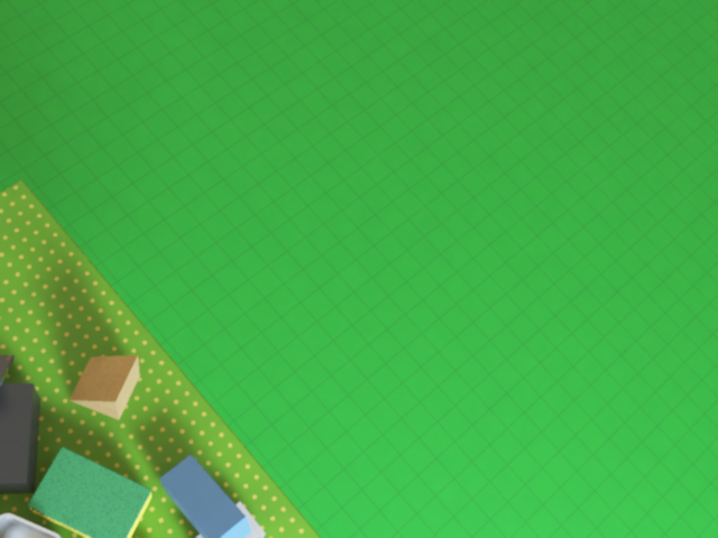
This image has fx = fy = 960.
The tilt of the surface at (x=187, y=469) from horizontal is 22°.
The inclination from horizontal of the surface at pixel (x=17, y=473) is 0°.
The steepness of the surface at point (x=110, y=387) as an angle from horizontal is 55°.
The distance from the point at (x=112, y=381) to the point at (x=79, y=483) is 105 mm.
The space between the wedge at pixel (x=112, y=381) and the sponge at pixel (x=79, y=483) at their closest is 52 mm.
